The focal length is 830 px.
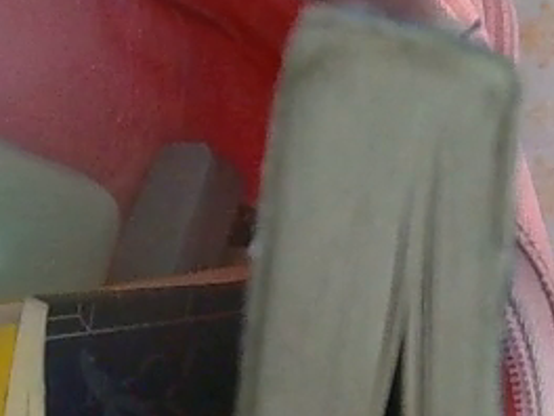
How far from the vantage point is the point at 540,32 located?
2.400 ft

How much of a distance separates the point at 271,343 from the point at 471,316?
0.013 m

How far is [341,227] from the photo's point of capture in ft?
0.171

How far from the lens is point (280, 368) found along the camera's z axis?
52 mm

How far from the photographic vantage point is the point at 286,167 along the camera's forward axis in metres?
0.052

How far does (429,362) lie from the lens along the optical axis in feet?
0.170

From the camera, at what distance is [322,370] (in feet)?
0.171

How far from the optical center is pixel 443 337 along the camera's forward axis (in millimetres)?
51

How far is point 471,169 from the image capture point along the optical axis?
2.01 inches

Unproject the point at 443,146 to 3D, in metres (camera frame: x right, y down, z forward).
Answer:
(0.010, -0.004, 0.051)

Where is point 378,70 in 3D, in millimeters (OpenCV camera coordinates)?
(6, -8, 52)

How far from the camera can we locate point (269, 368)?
0.052 m

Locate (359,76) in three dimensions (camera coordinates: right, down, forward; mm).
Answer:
(5, -8, 52)
